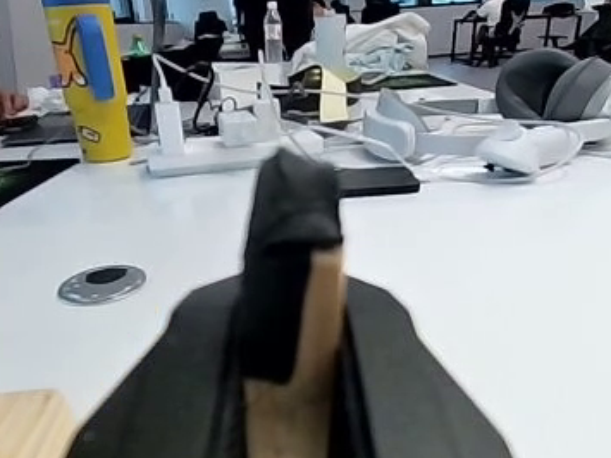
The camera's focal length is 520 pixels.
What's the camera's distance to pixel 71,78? About 61.7 cm
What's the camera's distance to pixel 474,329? About 25.4 cm
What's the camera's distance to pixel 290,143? About 64.0 cm
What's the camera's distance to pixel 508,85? About 69.2 cm
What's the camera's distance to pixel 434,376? About 6.8 cm
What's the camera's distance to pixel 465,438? About 6.1 cm
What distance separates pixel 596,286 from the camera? About 28.7 cm
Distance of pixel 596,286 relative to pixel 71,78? About 58.1 cm
